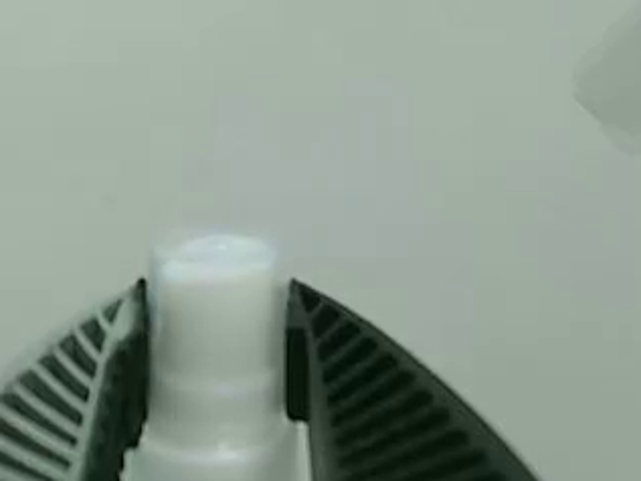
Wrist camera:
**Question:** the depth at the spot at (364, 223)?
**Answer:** 502 mm

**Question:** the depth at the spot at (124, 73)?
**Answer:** 453 mm

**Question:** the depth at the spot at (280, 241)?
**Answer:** 499 mm

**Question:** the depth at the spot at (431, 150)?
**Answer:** 491 mm

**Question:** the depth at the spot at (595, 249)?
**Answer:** 527 mm

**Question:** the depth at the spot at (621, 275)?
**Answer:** 535 mm

